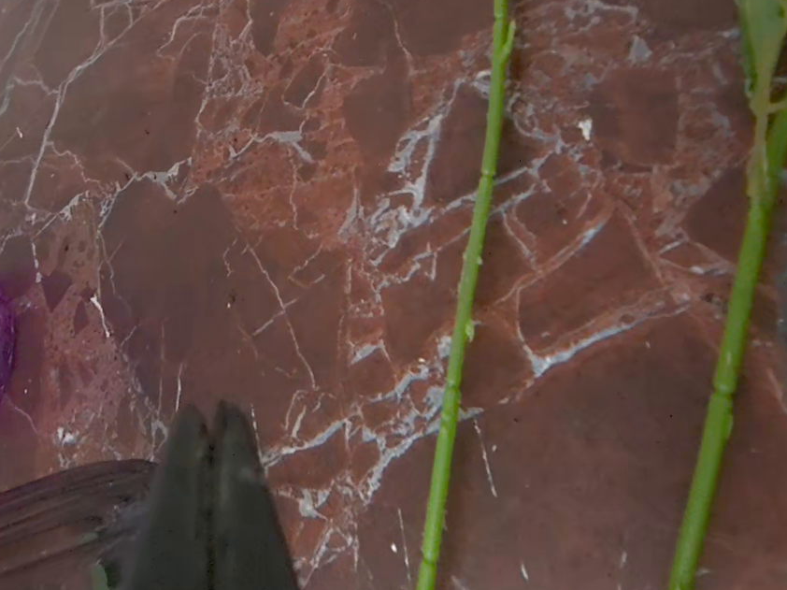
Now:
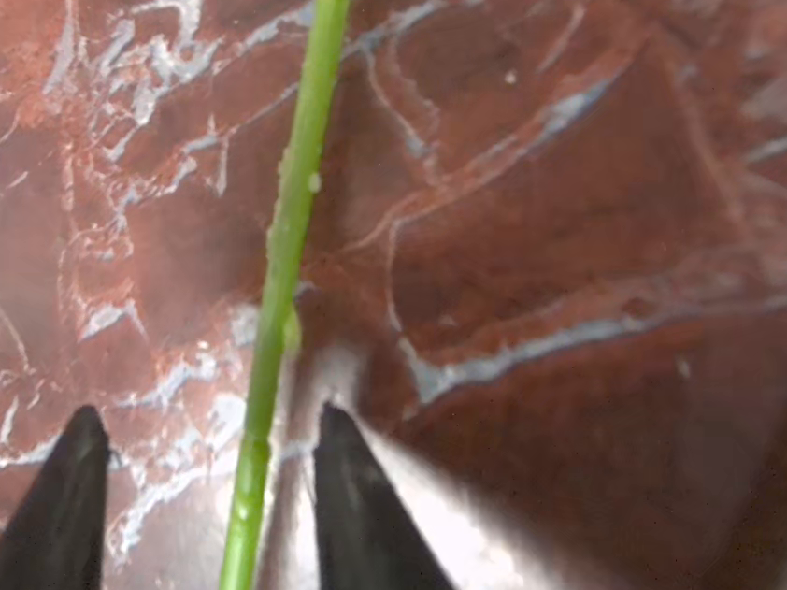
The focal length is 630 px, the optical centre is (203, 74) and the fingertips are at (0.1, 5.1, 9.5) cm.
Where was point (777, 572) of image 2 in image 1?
[699, 438]
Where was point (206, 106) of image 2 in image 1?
[425, 237]
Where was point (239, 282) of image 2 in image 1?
[442, 324]
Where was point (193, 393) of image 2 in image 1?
[416, 388]
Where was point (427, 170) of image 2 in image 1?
[532, 263]
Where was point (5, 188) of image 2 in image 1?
[309, 284]
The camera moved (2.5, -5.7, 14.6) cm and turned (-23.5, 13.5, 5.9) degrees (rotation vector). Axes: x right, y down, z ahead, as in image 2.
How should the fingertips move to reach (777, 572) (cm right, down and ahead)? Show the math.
In image 1: (699, 438)
Lens distortion: small
With the camera's turn undone = (699, 438) rotated by (23.5, -13.5, -5.9) degrees = (469, 88)
Disparity in y = 88 - 572 = -484 px
Pixels from centre = 88 - 74 = 14 px
Depth = (focal length * move down - pixels from centre * move ahead) / disparity = (630 * (-5.7) - 14 * 14.6) / (-484) = (-3591 - 204.4) / (-484) = -3795.4 / (-484) = 7.8 cm
Right of the camera: about 7.2 cm
Down from the camera: about 5.8 cm
Offset = (right, down, depth) - fingertips = (7.2, 5.8, 7.8) - (0.1, 5.1, 9.5) = (7.1, 0.7, -1.7) cm
If I closed now, would that point be between the fingertips? no
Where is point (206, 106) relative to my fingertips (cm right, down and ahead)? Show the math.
In image 1: (425, 237)
Lens distortion: small, but non-square pixels can throw off triangulation
Estimated depth: about 11.2 cm
Right of the camera = (x - centre x) * depth / focal length = (206 - 203) * 11.2 / 630 = 0.1 cm
Down from the camera = (y - centre y) * depth / focal length = (106 - 74) * 11.2 / 630 = 0.6 cm
Offset = (right, down, depth) - fingertips = (0.1, 0.6, 11.2) - (0.1, 5.1, 9.5) = (0.0, -4.5, 1.7) cm
If I closed now, would that point be between the fingertips? no
